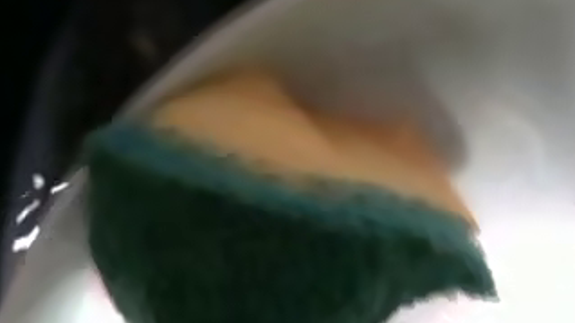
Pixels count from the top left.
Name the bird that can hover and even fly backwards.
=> The hummingbird
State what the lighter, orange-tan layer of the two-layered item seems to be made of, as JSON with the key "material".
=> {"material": "foam"}
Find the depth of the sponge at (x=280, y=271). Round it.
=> About 7 cm from the camera.
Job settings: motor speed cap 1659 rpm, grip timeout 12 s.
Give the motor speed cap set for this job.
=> 1659 rpm
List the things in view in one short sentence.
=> A sponge with a dark green layer and an orange-tan layer is in front of a pale, curved surface, with a dark area at the left.
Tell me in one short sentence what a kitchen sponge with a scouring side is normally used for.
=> It is normally used for scrubbing and washing dishes or surfaces.
